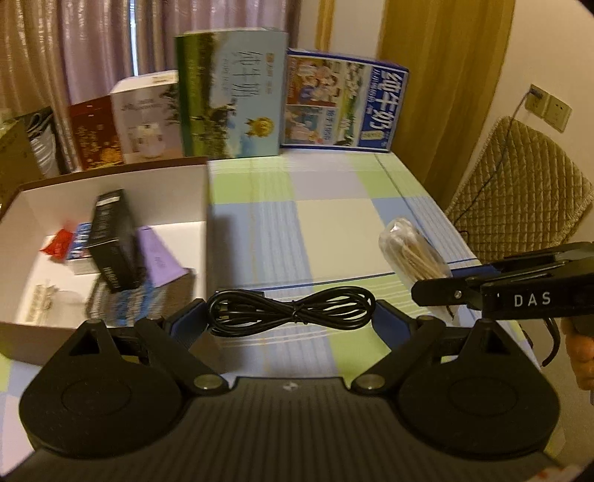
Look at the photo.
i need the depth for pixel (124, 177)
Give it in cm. Approx. 33.4 centimeters.
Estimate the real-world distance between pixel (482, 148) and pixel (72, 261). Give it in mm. Approx. 1177 millimeters.
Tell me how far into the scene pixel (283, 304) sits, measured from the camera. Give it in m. Approx. 0.147 meters.
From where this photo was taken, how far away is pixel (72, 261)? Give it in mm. Approx. 308 millimeters.
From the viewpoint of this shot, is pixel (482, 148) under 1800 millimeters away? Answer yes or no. Yes.
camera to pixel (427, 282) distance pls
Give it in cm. Approx. 16.6 centimeters.
